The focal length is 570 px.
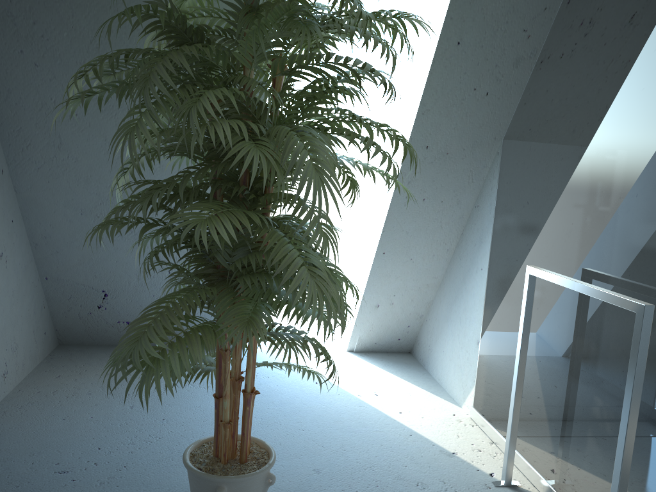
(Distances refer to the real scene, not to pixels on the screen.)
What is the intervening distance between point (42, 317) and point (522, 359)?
251 cm

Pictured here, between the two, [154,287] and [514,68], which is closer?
[514,68]

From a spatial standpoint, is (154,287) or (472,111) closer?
(472,111)

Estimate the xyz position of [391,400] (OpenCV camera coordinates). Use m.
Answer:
(0.33, 0.81, 2.96)

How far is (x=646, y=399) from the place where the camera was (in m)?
1.65

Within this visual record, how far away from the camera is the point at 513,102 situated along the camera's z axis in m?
2.51

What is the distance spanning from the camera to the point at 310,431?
2.54 metres

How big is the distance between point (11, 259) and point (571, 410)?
8.12 feet

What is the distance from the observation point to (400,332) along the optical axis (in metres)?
3.64

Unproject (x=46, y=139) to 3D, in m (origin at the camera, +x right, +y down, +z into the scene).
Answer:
(-1.22, -0.46, 2.46)

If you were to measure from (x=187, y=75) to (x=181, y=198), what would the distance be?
1.11 ft

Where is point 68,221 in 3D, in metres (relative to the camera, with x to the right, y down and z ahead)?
(-1.27, -0.12, 2.79)

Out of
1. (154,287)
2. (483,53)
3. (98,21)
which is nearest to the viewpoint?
(98,21)

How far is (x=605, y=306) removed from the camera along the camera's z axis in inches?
72.9

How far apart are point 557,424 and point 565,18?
1533 mm

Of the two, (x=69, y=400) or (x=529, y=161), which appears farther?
(x=69, y=400)

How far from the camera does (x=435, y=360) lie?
3.34m

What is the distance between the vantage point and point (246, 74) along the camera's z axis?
1573mm

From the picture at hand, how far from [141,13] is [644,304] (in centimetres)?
152

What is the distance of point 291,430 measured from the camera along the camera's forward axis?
8.30 feet

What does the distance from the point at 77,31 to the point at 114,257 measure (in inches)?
47.8

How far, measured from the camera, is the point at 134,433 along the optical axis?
7.85 ft

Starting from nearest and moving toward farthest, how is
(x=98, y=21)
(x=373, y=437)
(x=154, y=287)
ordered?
(x=98, y=21)
(x=373, y=437)
(x=154, y=287)
